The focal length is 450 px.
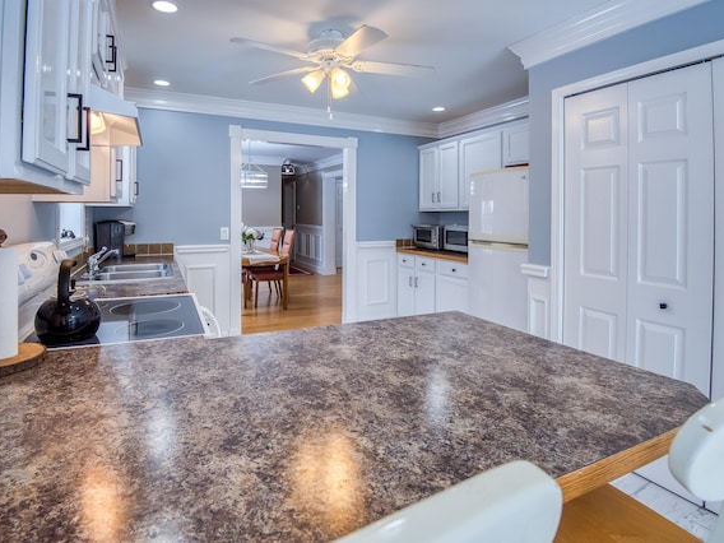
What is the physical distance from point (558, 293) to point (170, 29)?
9.04ft

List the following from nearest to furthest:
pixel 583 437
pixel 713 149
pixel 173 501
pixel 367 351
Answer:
pixel 173 501
pixel 583 437
pixel 367 351
pixel 713 149

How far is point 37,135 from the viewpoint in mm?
763

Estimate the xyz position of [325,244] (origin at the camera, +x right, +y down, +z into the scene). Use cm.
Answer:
(-74, -56, 928)

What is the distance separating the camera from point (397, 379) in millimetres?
1061

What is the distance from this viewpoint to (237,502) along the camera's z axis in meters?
0.57

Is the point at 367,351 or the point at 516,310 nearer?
the point at 367,351

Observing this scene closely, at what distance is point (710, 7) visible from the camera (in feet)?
6.47

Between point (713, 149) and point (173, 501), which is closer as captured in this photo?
point (173, 501)

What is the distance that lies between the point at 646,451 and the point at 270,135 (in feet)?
13.8

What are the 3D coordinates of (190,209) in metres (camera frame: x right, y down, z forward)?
(-1.58, -0.57, 4.17)

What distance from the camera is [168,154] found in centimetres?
406

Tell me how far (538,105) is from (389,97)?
161cm

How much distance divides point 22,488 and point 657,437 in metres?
0.97

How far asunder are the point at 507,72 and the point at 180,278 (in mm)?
2735

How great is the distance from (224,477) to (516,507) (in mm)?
460

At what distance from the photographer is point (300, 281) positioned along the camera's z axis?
836 centimetres

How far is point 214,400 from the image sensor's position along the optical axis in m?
0.91

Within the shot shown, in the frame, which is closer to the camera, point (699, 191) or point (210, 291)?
point (699, 191)

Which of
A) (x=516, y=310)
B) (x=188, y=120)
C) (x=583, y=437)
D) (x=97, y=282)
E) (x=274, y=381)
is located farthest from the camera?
(x=188, y=120)

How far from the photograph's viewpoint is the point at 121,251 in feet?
12.7

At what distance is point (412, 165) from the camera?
5.20 m

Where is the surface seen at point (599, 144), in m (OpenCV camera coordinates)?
(1.26, -0.67, 2.41)
